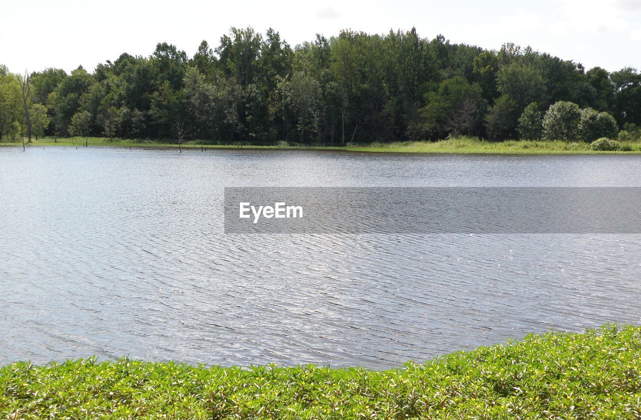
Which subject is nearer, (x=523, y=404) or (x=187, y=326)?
(x=523, y=404)

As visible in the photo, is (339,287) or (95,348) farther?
(339,287)

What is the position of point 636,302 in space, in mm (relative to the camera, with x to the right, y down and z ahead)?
(7134, 2099, 12266)

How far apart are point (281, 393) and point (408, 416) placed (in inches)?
65.0

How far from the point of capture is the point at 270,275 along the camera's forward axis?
14.8 m

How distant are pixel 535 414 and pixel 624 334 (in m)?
3.72

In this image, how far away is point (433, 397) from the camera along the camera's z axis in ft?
22.0

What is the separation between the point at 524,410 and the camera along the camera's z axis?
21.0 feet

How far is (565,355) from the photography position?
25.7 ft

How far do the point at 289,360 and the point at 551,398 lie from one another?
4.30 metres

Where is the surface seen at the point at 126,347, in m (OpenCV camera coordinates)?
(-3.48, 2.47, 9.76)

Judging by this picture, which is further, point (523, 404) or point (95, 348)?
point (95, 348)

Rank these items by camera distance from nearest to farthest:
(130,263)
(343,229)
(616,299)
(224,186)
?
(616,299) < (130,263) < (343,229) < (224,186)

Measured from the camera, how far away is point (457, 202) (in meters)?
30.5

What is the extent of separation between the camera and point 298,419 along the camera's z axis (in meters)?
6.27

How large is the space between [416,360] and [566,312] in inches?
172

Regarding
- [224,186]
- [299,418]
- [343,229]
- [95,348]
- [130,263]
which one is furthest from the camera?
[224,186]

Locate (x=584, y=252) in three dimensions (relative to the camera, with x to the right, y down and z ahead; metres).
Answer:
(8.64, 1.40, 17.75)

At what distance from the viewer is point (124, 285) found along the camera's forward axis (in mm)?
13609

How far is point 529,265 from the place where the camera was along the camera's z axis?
52.9 feet

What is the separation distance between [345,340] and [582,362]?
4161 millimetres

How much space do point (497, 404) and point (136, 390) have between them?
452cm

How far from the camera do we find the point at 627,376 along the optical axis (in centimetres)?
710
